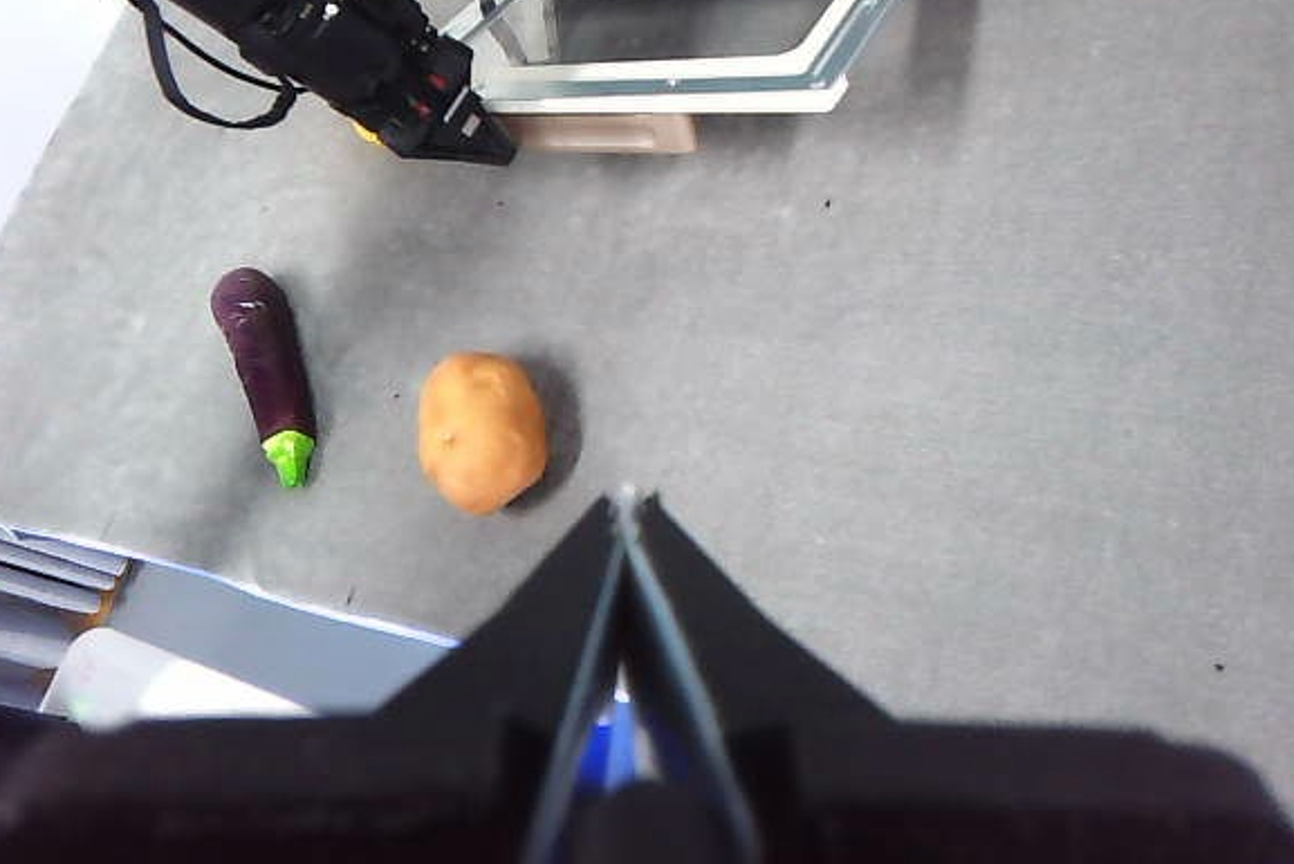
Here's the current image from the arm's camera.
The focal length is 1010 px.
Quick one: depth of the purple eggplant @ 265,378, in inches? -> 24.2 inches
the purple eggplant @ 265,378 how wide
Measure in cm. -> 3.9 centimeters
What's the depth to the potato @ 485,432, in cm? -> 49.3 centimeters
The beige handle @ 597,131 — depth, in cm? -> 56.7 centimeters
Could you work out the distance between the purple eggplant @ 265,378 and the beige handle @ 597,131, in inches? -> 9.9 inches
